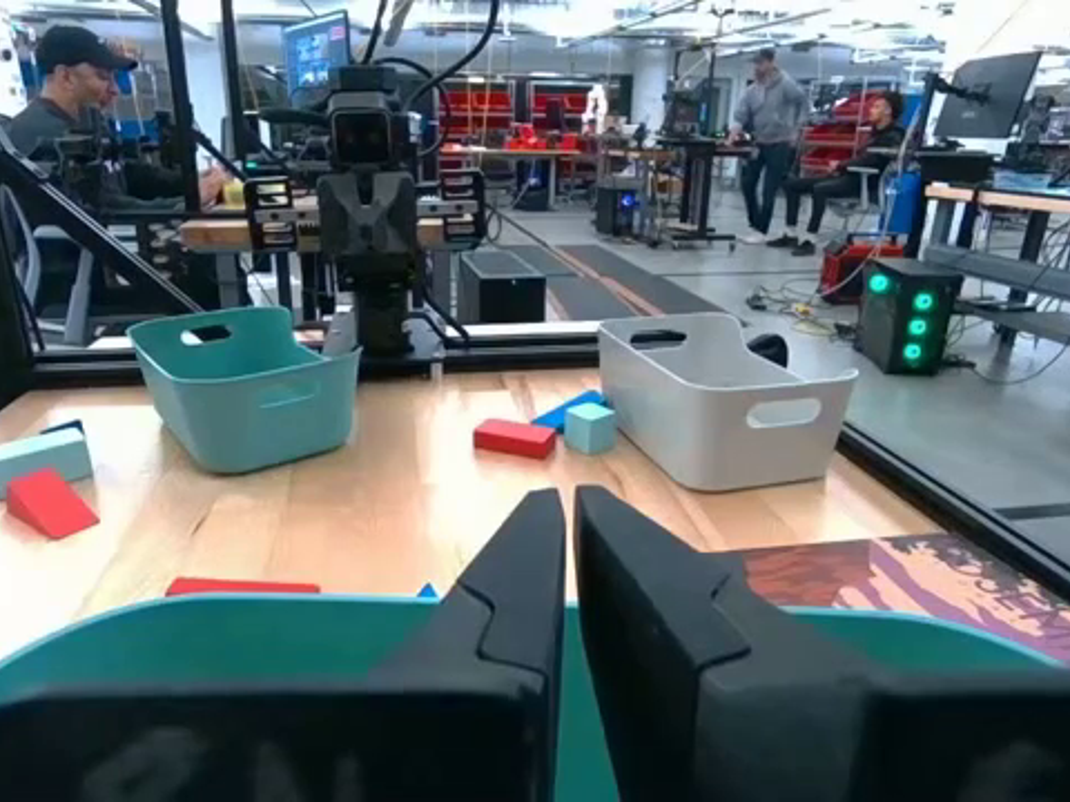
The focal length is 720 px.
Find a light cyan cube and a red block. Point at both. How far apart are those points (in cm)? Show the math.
Light cyan cube: at (587, 419), depth ≈ 56.5 cm
Red block: at (502, 435), depth ≈ 57.4 cm
Offset in the image plane ≈ 6.7 cm
Depth offset = 57.4 − 56.5 = 0.9 cm
Straight-line distance = √(offset in the image plane² + depth offset²) = √(6.7² + 0.9²) = 6.8 cm
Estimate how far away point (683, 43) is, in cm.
498.6
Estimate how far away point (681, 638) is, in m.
0.065
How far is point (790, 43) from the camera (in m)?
4.893
